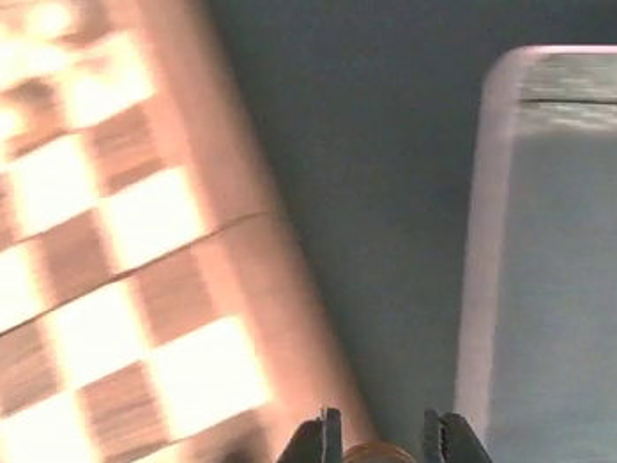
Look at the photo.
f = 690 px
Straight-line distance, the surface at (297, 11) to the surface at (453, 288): 124 millimeters.
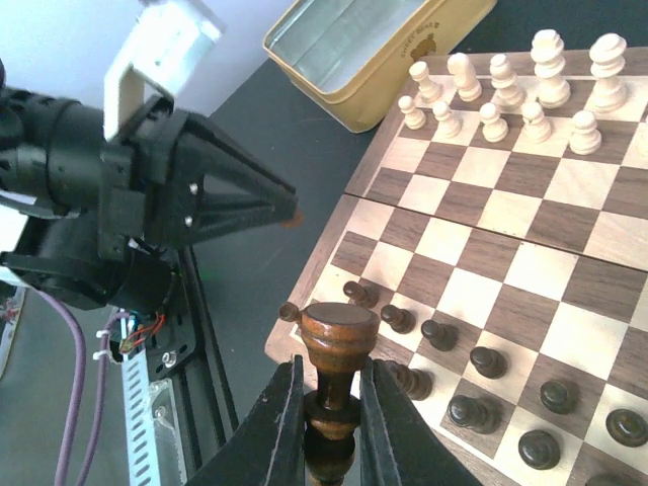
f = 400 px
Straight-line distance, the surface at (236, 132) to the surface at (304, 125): 118 millimeters.
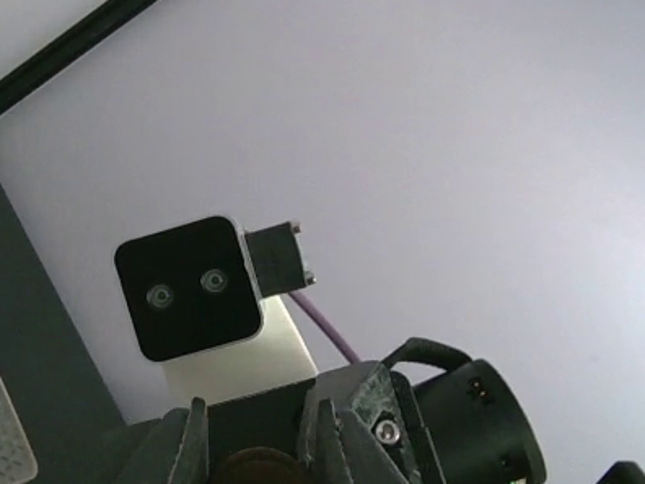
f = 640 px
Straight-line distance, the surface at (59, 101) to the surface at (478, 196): 586 millimeters.
